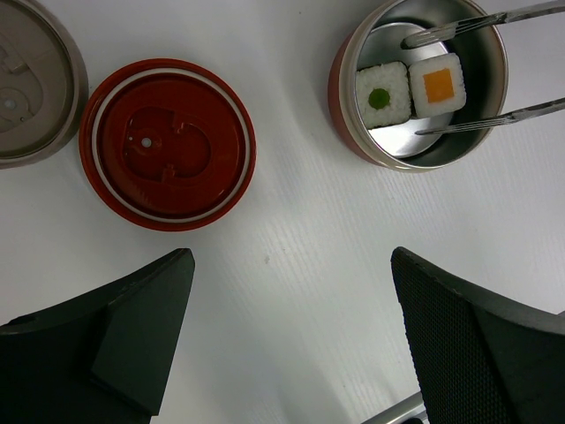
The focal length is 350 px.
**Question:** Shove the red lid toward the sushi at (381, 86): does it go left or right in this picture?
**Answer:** right

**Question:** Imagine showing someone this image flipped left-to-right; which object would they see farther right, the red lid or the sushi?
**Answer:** the red lid

